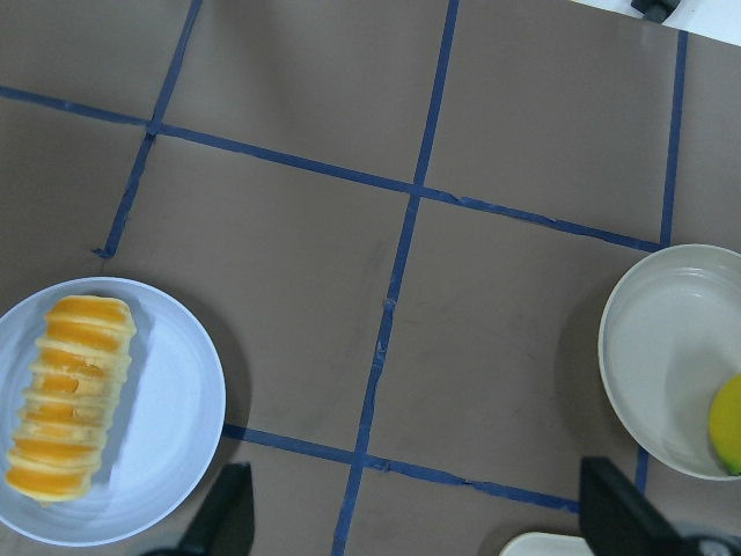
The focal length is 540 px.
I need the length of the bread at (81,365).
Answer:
150 mm
